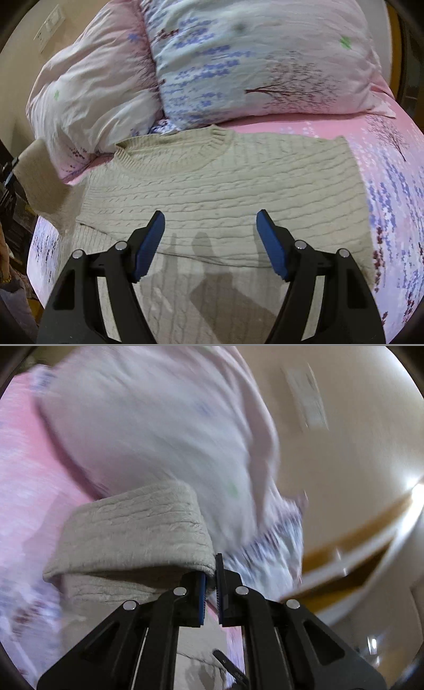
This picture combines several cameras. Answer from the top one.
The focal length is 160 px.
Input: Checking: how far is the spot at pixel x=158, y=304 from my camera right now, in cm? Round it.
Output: 11 centimetres
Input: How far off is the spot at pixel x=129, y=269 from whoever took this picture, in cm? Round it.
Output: 6 centimetres
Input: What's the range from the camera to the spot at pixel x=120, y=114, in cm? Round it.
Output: 24 centimetres
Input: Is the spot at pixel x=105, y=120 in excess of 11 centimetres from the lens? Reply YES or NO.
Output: YES
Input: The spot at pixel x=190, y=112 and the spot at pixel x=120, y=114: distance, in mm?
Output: 131 millimetres
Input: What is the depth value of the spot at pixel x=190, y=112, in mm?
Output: 236 millimetres
